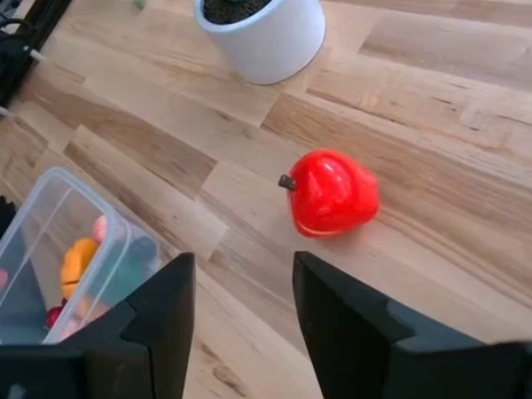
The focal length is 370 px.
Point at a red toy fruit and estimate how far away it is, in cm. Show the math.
Location: (329, 185)
Edge pixels: (290, 206), (371, 175)
Size in pixels = √((371 − 290)² + (206 − 175)²) = 87 px
Real size ≈ 5.6 cm
Depth = focal length × real size ÷ size in pixels = 370 × 5.6 ÷ 87 = 23.8 cm
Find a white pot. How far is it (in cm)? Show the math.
Location: (271, 42)
Edge pixels: (213, 40), (322, 40)
Size in pixels = 322 − 213 = 109 px
Real size ≈ 9.6 cm
Depth = focal length × real size ÷ size in pixels = 370 × 9.6 ÷ 109 = 32.6 cm
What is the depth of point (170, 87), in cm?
41.9
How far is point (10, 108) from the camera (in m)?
0.610
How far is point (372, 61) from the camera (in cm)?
30.0
